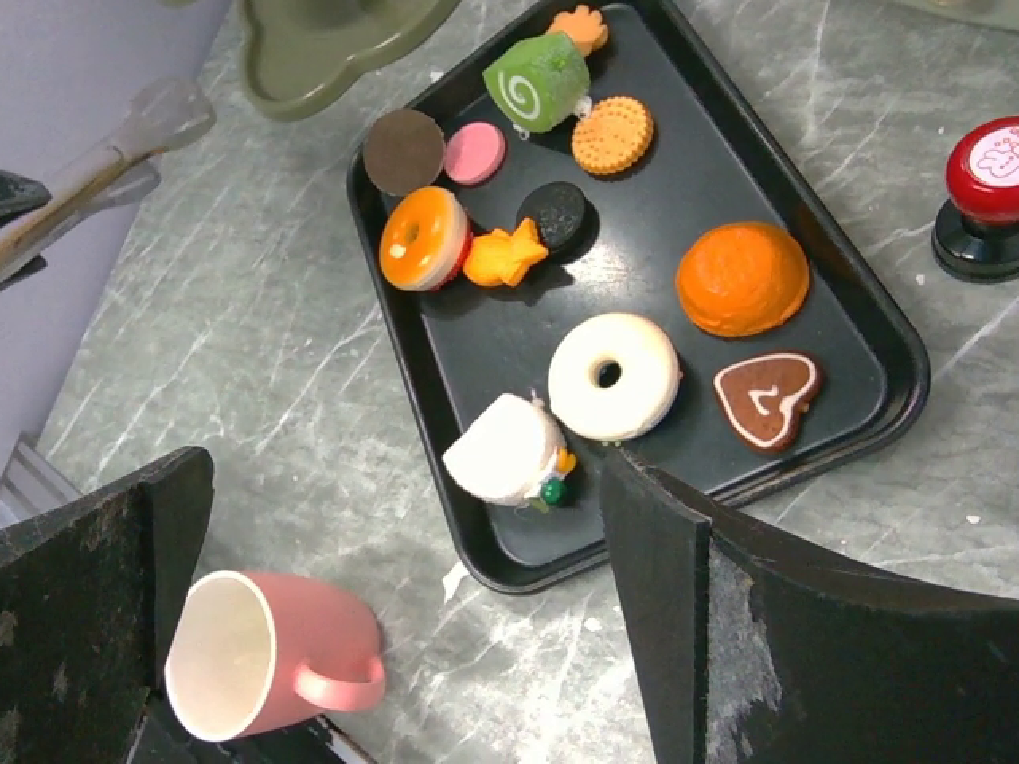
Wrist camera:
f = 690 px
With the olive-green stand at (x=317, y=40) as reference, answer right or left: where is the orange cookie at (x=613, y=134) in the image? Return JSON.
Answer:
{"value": "right"}
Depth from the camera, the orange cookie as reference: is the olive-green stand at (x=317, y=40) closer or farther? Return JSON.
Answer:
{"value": "farther"}
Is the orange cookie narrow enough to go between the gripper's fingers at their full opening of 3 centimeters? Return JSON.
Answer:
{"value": false}
